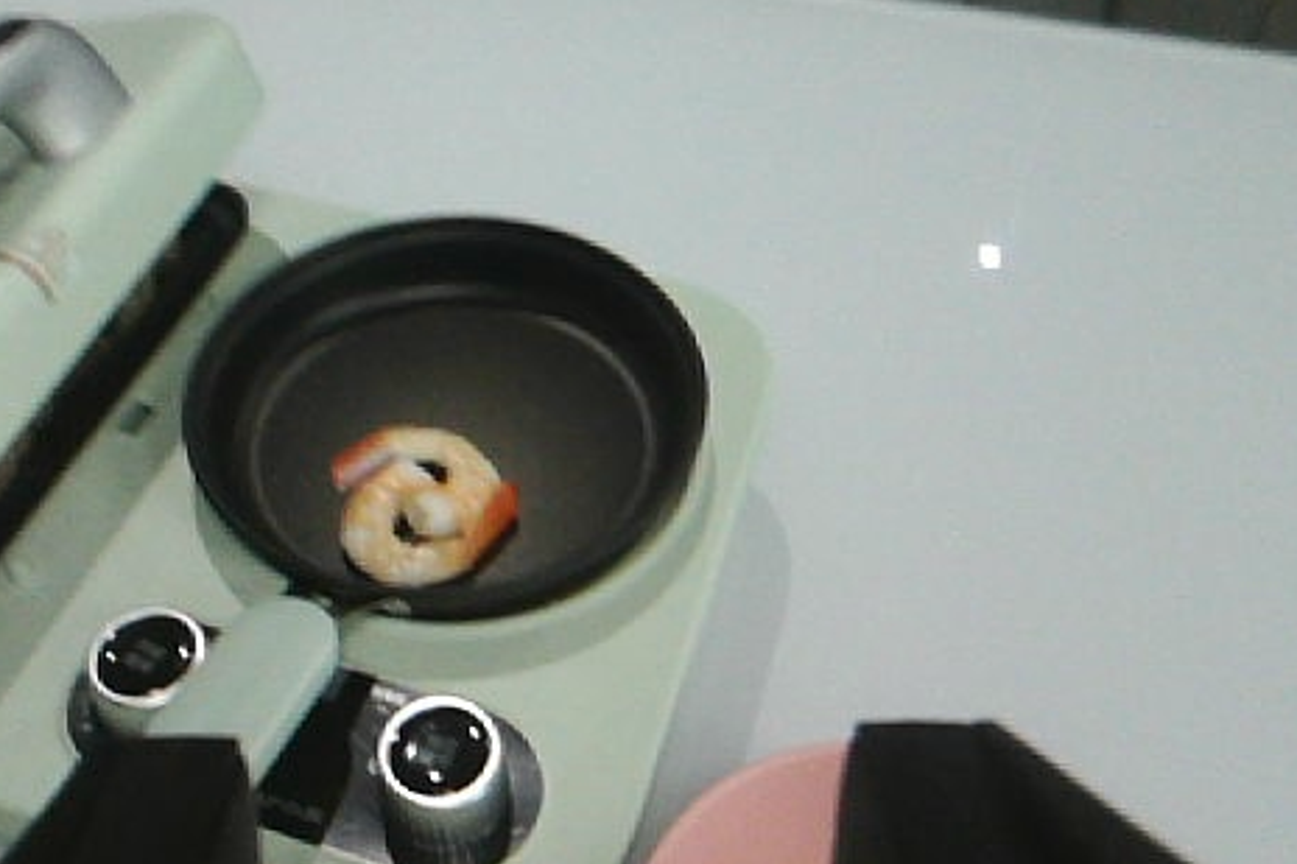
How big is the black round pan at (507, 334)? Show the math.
Real size ≈ 16.2 cm
Opposite edges: (185, 418), (703, 418)
Size in the image = 703 − 185 = 518 px
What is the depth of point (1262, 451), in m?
0.52
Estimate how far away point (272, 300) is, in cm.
46.7
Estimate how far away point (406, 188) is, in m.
0.64
